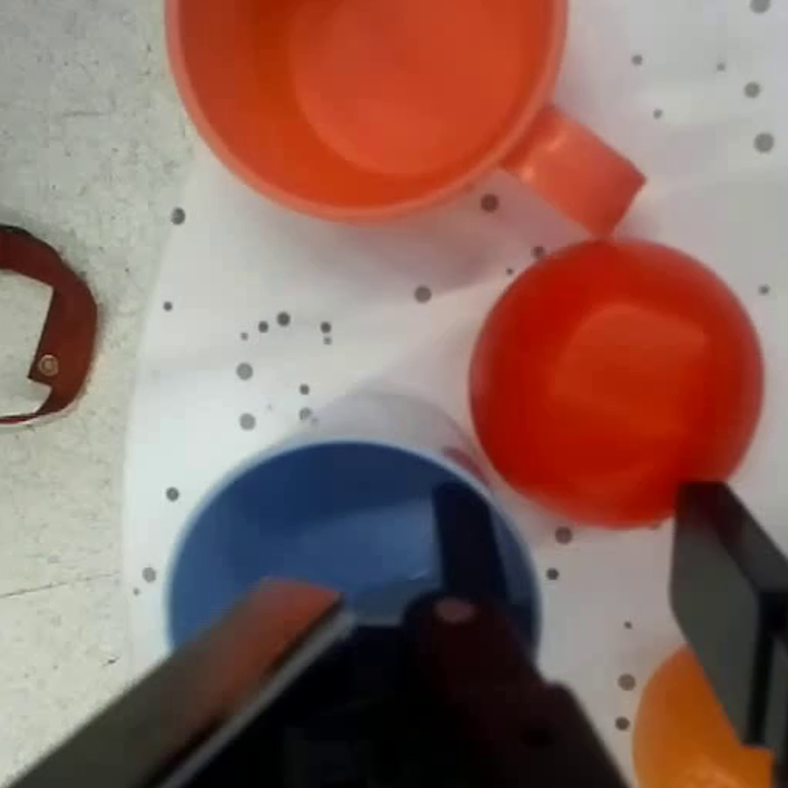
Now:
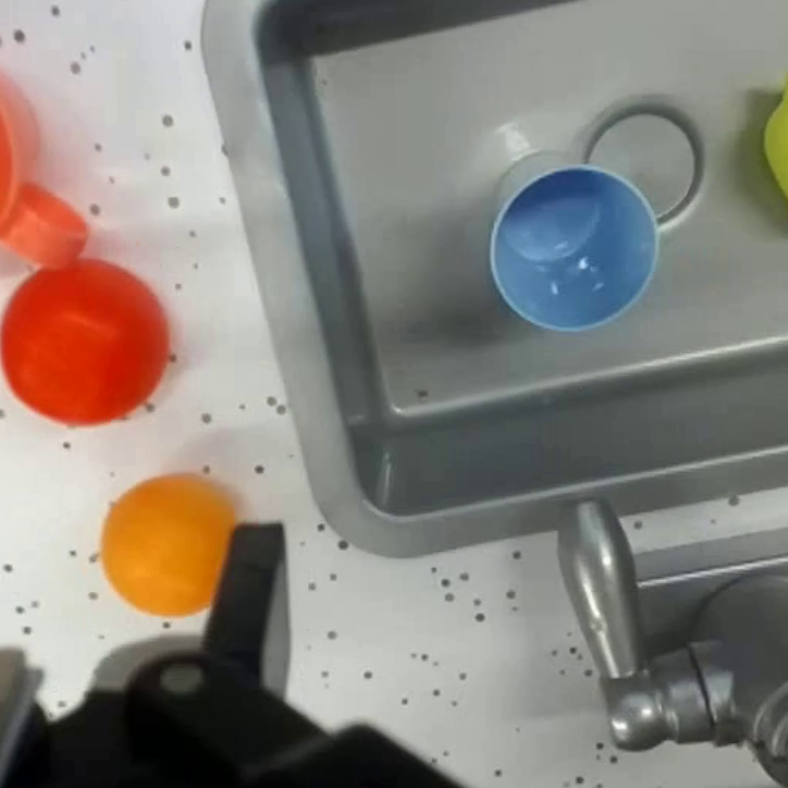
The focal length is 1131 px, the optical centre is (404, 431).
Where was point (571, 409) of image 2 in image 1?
out of view
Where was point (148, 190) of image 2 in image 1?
[721, 125]
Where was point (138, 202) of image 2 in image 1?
[702, 148]
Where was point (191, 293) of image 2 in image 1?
out of view
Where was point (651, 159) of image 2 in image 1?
out of view
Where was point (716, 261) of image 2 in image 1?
out of view
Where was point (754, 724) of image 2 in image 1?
out of view
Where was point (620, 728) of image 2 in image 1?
out of view
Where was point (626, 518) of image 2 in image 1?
out of view
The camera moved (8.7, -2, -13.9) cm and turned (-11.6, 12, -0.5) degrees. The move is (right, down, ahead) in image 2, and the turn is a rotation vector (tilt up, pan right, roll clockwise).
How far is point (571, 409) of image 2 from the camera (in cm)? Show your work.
In image 1: out of view, so can't triangulate
Estimated depth ≈ 39.0 cm
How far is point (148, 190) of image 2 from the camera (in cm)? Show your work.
In image 1: (721, 125)
Lens distortion: small
With the camera's turn undone = (721, 125) rotated by (11.6, -12, 0.5) degrees = (494, -120)
Parallax in x = 494 − 148 = 346 px
Pixels from centre = 494 − 404 = 90 px
Depth = (focal length × move right − pixels from centre × move ahead) / parallax = (1131 × 8.7 − 90 × (-13.9)) / 346 = (9839.7 − (-1251)) / 346 = 11090.7 / 346 = 32.1 cm
